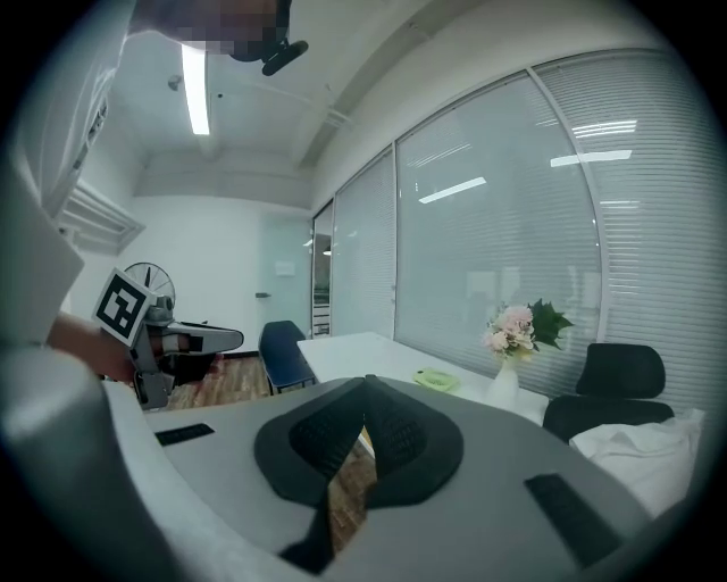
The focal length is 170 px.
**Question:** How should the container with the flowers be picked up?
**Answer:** Grip its body gently and keep it upright so the flowers don't fall out.

**Question:** Taking depth into account, what's the distance between point (282, 185) and the desk at (364, 354) (m)?
**Answer:** about 3.07 metres

**Question:** How far does the camera sit from point (449, 198) (m)?
**Answer:** about 0.83 metres

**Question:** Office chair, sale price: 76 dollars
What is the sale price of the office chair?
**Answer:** The office chair's sale price is 76 dollars.

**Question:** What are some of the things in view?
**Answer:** Flowers, vase, table, chairs, blinds, ceiling light, gripper

**Question:** Is the desk at (364, 354) at a shallower depth than point (356, 188)? Yes or no?
**Answer:** yes

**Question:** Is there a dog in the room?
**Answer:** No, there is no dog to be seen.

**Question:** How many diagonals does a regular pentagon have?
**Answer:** A regular pentagon has five diagonals.

